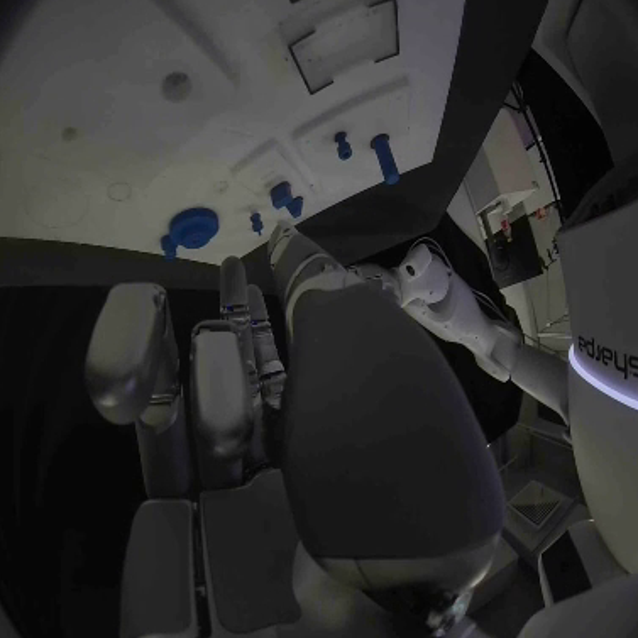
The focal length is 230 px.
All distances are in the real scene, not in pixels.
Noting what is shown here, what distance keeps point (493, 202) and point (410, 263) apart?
1231 millimetres

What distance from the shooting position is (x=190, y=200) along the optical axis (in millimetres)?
204

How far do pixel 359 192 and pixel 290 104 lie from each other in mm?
190

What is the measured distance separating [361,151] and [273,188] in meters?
0.102

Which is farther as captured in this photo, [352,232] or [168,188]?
[352,232]

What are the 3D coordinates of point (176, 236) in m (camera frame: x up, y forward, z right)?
(0.078, 0.225, -0.163)

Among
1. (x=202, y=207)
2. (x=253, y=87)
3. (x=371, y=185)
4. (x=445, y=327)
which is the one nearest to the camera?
(x=253, y=87)

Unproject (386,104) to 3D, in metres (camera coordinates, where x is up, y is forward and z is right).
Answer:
(0.154, 0.164, 0.061)

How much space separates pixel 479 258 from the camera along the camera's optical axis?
1198 millimetres

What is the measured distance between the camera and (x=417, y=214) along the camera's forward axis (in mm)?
473

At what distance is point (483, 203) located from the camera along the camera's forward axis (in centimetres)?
117.1

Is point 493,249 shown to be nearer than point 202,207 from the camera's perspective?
No

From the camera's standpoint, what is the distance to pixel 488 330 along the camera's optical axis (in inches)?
20.28

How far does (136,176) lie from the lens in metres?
0.139

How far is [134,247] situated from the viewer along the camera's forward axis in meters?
0.225

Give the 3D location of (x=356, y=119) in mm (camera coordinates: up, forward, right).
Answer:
(144, 174, 34)

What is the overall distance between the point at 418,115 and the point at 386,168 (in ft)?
0.203

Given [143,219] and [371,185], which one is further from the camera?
[371,185]

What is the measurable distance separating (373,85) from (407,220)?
1.269 feet

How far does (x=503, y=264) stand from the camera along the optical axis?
1.192m

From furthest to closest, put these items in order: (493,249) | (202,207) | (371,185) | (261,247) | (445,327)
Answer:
(493,249), (445,327), (261,247), (371,185), (202,207)

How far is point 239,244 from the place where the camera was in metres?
0.342

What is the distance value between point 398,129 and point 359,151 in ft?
0.152
